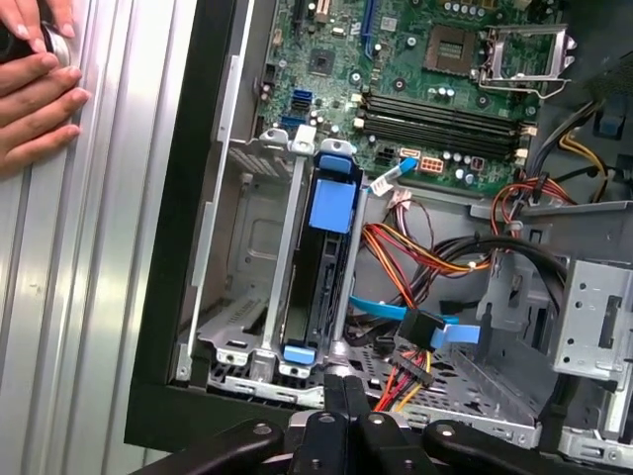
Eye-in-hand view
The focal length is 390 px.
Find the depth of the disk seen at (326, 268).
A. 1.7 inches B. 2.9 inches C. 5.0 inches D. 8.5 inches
D.
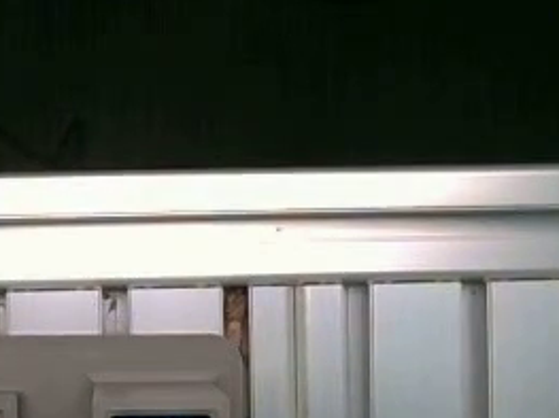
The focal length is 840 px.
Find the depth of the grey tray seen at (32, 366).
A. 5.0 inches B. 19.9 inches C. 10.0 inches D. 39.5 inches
C.
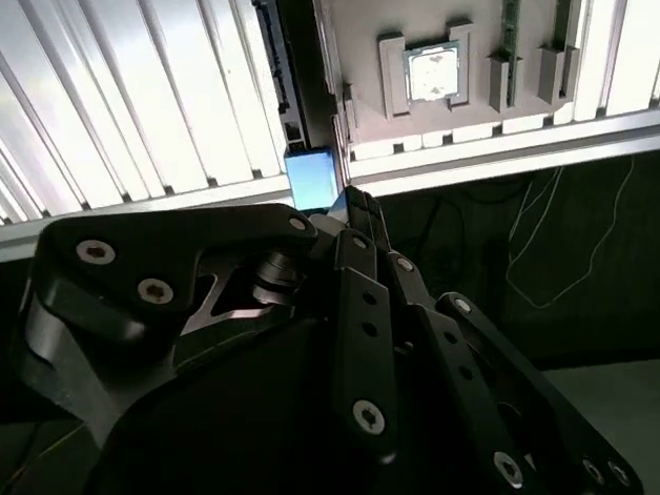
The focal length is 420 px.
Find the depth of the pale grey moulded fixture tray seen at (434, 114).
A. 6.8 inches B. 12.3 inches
B.
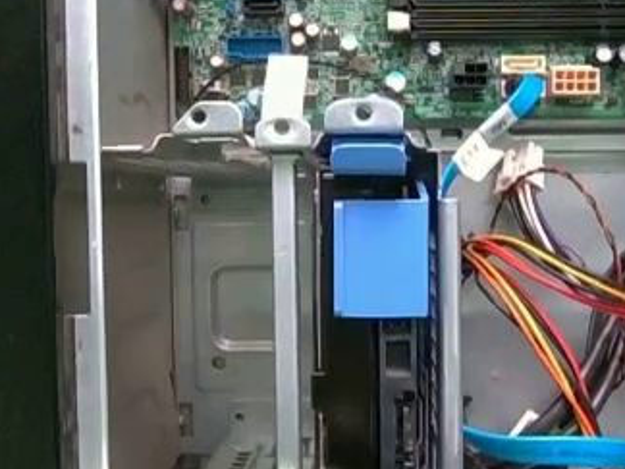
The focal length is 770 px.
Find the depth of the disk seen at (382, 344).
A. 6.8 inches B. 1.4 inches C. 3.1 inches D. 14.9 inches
A.
